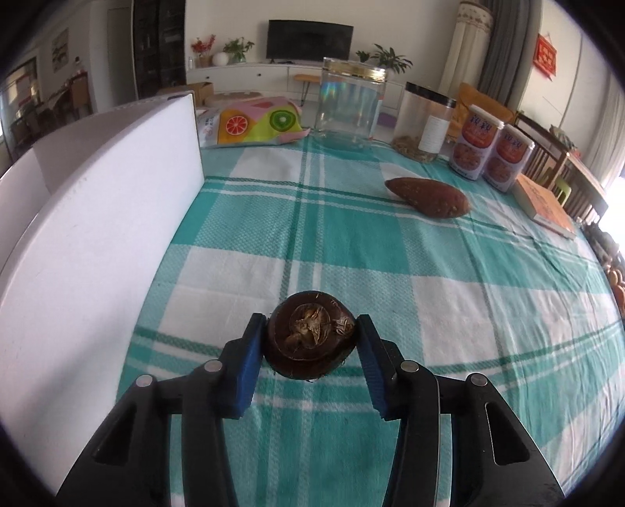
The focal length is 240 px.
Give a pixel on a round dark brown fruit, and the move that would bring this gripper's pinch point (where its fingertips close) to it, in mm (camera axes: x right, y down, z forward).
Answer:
[311, 341], offset (1, 1, -32)

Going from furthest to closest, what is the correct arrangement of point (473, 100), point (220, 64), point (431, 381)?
1. point (220, 64)
2. point (473, 100)
3. point (431, 381)

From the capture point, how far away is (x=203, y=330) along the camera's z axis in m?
0.137

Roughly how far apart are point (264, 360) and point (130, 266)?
4.09 inches

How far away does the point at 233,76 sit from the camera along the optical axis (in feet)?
6.285

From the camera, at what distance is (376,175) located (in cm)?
27.4

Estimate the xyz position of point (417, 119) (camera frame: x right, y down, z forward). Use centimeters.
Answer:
(16.1, -20.7, 28.9)

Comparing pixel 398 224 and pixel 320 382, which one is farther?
pixel 398 224

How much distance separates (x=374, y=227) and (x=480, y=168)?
26.7 cm

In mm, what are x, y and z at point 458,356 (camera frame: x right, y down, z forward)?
(108, 71, 139)

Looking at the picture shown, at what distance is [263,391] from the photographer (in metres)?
0.119

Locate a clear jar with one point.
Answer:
(350, 103)

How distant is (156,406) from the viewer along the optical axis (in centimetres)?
5.6

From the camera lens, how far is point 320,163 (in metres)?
0.276

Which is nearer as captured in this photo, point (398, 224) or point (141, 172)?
point (141, 172)

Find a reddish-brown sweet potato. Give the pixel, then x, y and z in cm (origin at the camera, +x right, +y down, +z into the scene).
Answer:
(428, 196), at (12.2, -6.3, 22.0)

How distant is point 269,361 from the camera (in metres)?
0.103

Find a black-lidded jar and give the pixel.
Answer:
(424,121)

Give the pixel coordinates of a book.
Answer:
[545,205]

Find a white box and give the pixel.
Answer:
(90, 218)

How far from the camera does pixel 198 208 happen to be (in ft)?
0.675

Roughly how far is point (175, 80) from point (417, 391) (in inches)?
127.01

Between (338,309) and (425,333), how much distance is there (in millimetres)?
85
